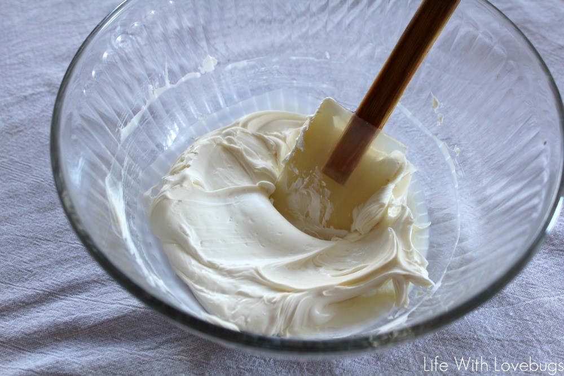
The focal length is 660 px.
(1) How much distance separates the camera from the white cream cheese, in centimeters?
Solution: 36.1 cm
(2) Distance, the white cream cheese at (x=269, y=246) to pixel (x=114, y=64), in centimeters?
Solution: 13.5 cm
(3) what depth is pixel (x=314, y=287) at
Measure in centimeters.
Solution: 33.7 cm
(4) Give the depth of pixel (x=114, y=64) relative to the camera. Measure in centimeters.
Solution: 37.3 cm
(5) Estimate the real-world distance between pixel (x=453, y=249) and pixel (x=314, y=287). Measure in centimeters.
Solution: 8.7 cm
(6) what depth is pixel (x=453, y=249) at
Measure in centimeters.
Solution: 36.9 cm
